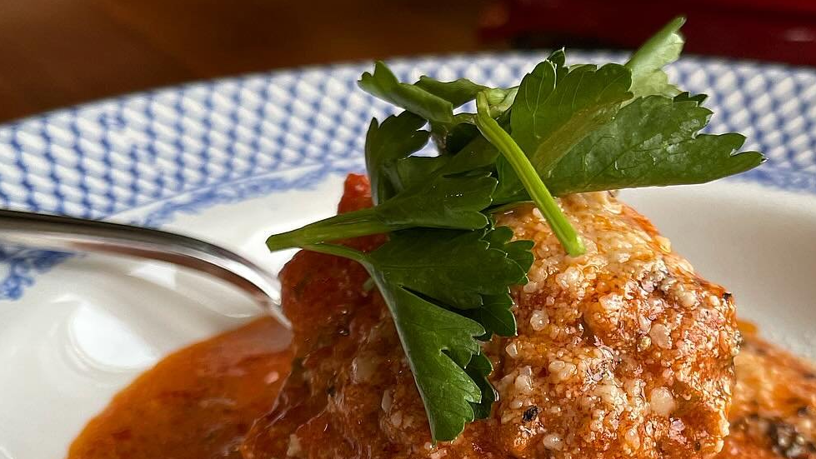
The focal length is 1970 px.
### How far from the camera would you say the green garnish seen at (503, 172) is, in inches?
9.3 inches.

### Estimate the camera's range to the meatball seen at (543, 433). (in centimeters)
23.3 centimeters.

